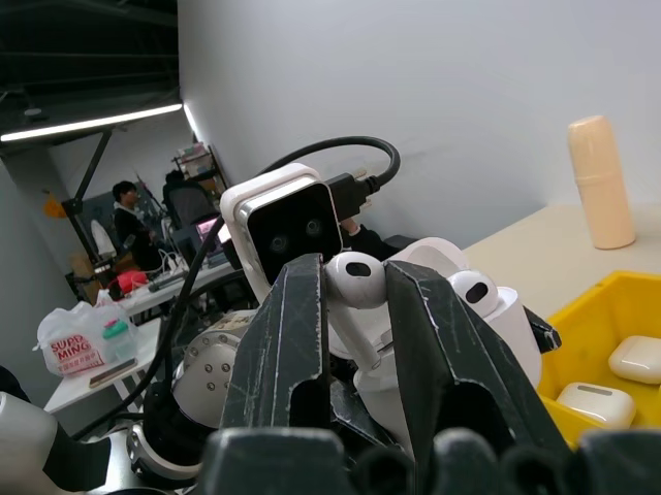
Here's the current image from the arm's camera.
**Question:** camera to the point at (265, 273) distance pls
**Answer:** Roughly 17.1 centimetres.

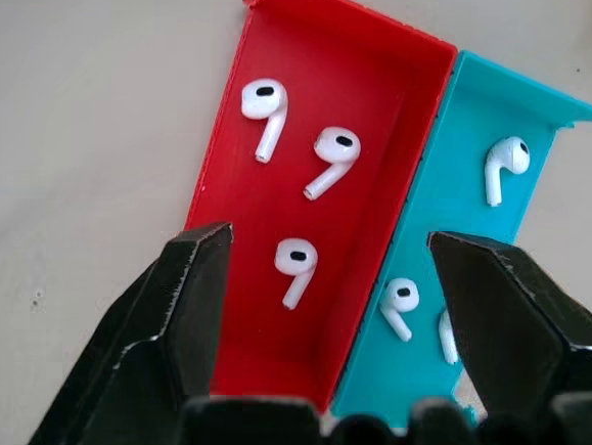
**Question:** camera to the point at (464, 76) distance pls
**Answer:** Roughly 15.2 centimetres.

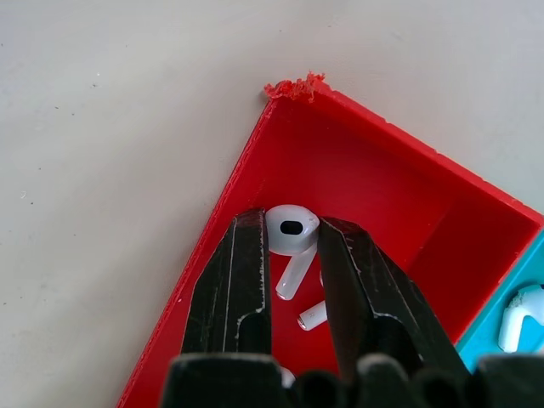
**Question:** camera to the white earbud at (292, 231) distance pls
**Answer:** Roughly 10.1 centimetres.

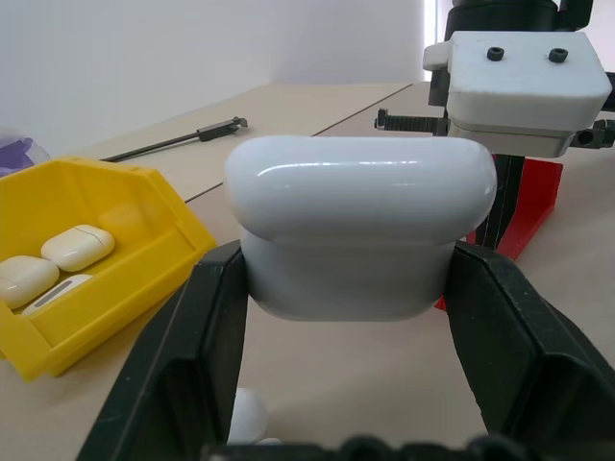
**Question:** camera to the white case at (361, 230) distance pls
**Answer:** Roughly 7.0 centimetres.

